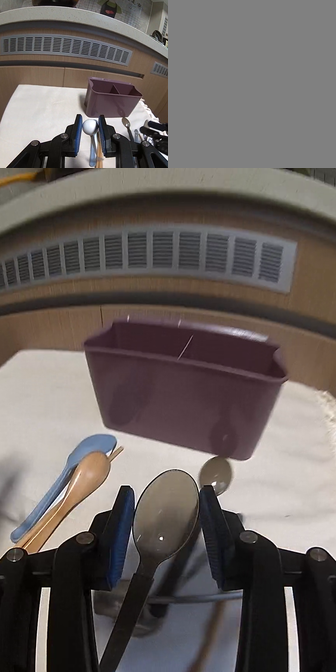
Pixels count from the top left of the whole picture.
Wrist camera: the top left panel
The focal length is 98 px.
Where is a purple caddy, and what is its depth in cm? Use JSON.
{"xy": [111, 101], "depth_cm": 28.7}
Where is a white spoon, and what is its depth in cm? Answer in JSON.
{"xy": [90, 126], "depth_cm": 11.9}
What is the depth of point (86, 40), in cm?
33.4
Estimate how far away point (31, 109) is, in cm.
27.8
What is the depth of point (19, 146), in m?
0.168
